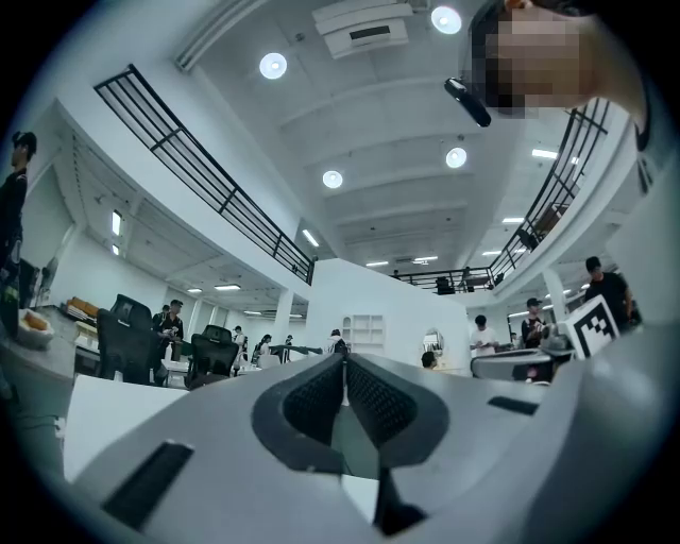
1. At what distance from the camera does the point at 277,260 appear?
3.32 m
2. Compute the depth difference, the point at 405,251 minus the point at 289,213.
2.86 m
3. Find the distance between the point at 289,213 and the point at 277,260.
1.61 m
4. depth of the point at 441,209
4.98 m
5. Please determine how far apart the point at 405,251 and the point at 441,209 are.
2.48 m
